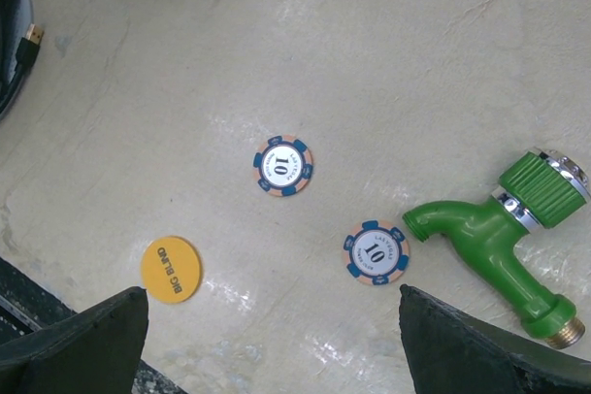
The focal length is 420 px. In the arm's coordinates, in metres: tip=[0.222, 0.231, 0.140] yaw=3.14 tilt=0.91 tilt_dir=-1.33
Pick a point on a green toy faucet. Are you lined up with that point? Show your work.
Green toy faucet: at (541, 194)
Going straight down, the gripper lands at: (333, 277)
Offset right in the picture ≈ 0.110 m
Offset up in the picture ≈ 0.044 m
Picture right, in the arm's axes = (cos(yaw), sin(yaw)) = (cos(3.14), sin(3.14)) = (-1.000, 0.002)
Picture up, in the arm's axes = (-sin(yaw), cos(yaw)) = (-0.002, -1.000)
Move = offset right · picture right + offset up · picture up = 0.110 · (-1.000, 0.002) + 0.044 · (-0.002, -1.000) = (-0.110, -0.044) m
Target = tip + move = (0.222, 0.231) + (-0.110, -0.044) = (0.112, 0.187) m
Distance to move = √((-0.110)² + (-0.044)²) = 0.118 m
Lined up (within 0.02 m)? 0.118 ≥ 0.02, so no
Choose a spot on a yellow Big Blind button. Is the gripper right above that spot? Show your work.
Yellow Big Blind button: at (170, 265)
Going straight down, the gripper lands at: (333, 277)
Offset right in the picture ≈ -0.116 m
Offset up in the picture ≈ 0.007 m
Picture right, in the arm's axes = (cos(yaw), sin(yaw)) = (cos(3.14), sin(3.14)) = (-1.000, 0.002)
Picture up, in the arm's axes = (-sin(yaw), cos(yaw)) = (-0.002, -1.000)
Move = offset right · picture right + offset up · picture up = -0.116 · (-1.000, 0.002) + 0.007 · (-0.002, -1.000) = (0.116, -0.007) m
Target = tip + move = (0.222, 0.231) + (0.116, -0.007) = (0.338, 0.224) m
Distance to move = √(0.116² + (-0.007)²) = 0.116 m
Lined up (within 0.02 m)? 0.116 ≥ 0.02, so no
